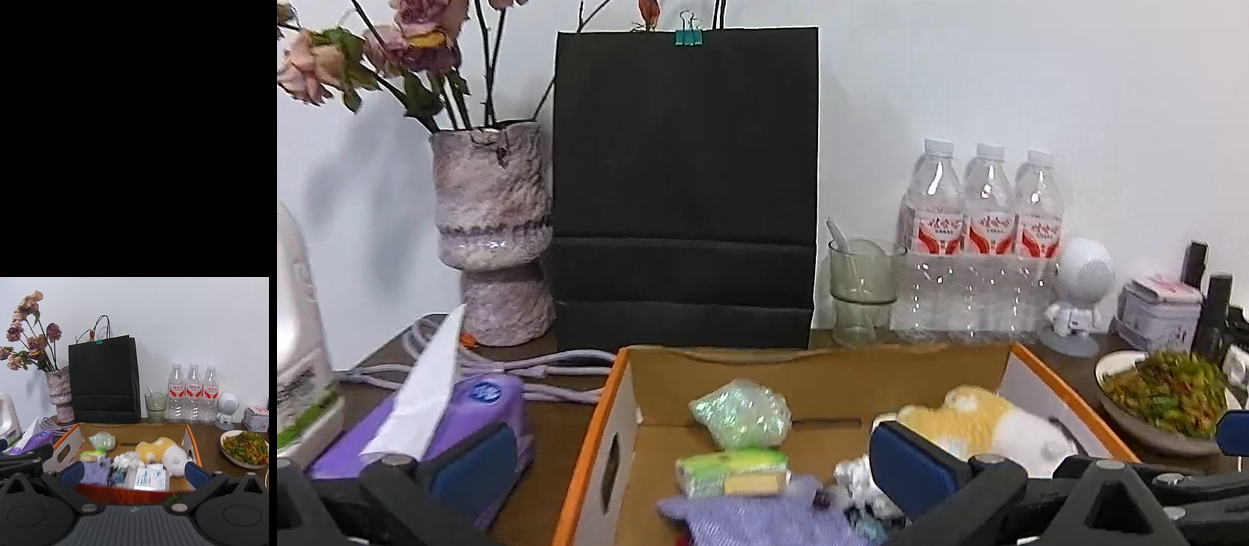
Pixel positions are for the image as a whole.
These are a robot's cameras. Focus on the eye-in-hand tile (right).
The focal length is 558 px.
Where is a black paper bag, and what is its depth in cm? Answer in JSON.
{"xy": [686, 184], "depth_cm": 51.5}
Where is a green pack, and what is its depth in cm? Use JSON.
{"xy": [731, 472], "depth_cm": 33.2}
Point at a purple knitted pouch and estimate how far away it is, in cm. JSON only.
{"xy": [763, 526], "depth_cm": 27.3}
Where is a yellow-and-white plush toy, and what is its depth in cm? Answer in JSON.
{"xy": [980, 429], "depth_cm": 33.2}
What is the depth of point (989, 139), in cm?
55.9
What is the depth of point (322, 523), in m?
0.064
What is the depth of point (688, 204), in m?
0.520
